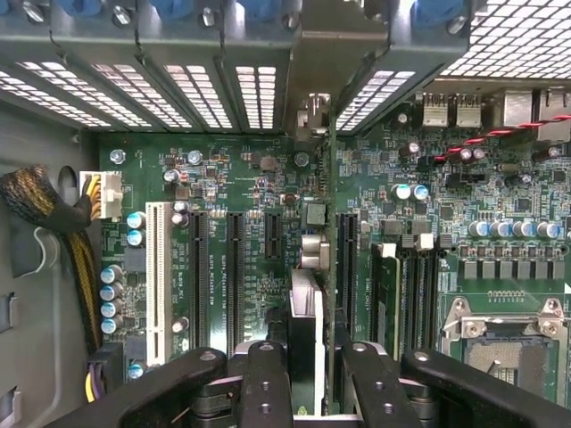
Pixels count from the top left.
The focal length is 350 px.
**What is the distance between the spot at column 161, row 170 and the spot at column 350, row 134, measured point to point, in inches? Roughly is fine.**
4 in.

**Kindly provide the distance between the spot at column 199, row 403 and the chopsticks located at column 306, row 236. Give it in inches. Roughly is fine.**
I can't tell, because I don't see any chopsticks.

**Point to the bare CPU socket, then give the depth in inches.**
column 509, row 344, 8 in

